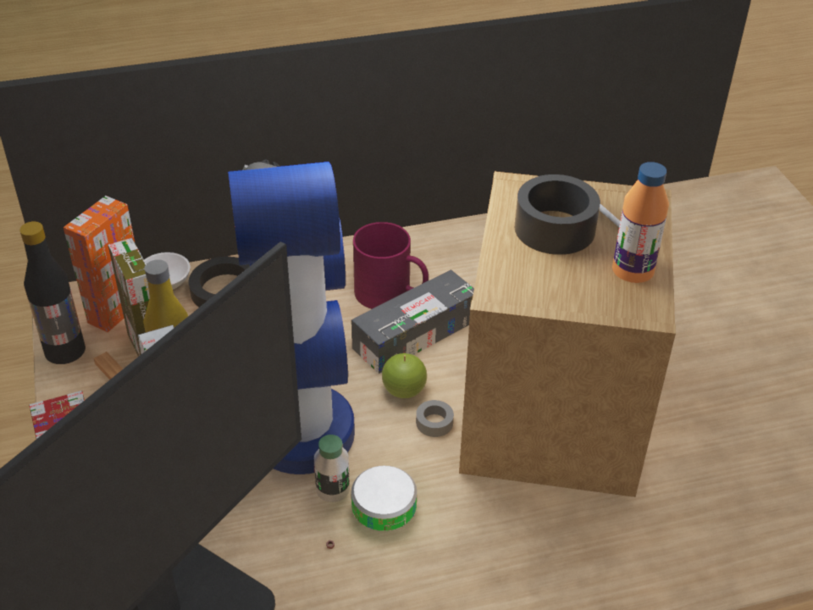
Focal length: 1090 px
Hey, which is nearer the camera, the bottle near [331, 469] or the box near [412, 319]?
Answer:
The bottle.
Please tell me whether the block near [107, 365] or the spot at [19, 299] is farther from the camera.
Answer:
The spot at [19, 299].
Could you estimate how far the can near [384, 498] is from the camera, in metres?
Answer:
1.38m.
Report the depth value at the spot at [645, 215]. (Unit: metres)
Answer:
1.23m.
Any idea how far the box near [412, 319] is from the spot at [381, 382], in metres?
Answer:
0.10m.
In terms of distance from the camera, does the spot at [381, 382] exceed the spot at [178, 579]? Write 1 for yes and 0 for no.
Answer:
1
